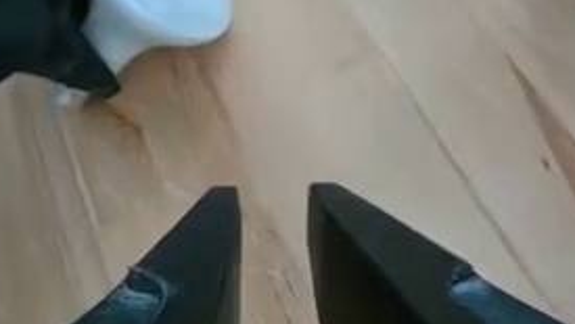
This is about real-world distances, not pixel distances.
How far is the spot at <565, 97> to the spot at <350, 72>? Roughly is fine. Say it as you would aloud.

ten centimetres

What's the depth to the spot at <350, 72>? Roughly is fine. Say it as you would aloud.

thirty-five centimetres

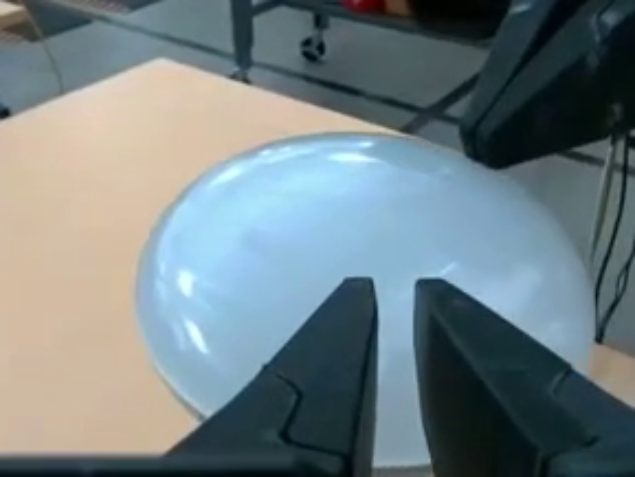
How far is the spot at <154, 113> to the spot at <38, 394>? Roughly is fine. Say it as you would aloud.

fifty-five centimetres

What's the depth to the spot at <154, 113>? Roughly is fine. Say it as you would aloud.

one hundred ten centimetres

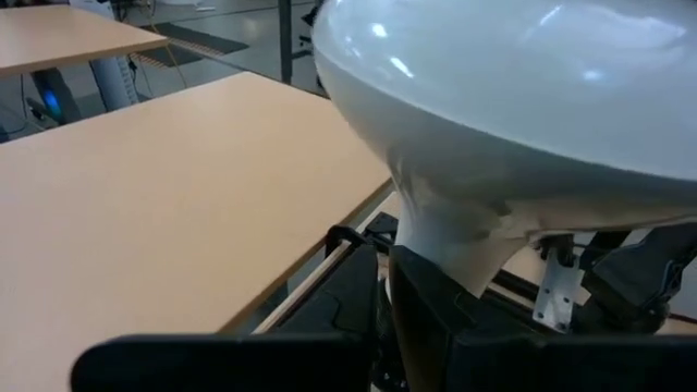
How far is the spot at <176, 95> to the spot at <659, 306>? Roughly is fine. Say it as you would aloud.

one hundred fourteen centimetres

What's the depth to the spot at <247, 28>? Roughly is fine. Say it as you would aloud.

three hundred ninety-four centimetres

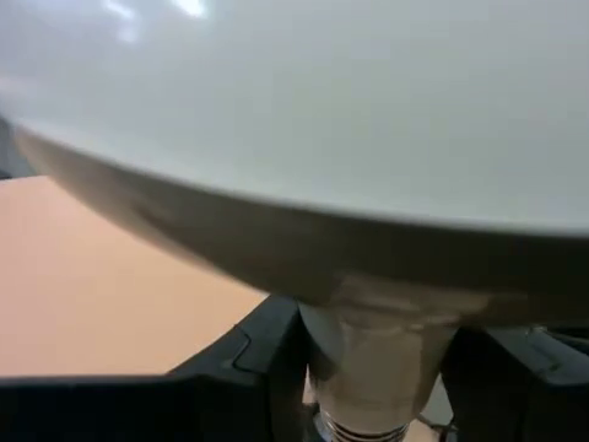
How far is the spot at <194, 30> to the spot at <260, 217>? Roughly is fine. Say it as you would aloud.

three centimetres

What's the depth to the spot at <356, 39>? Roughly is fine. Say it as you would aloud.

five centimetres

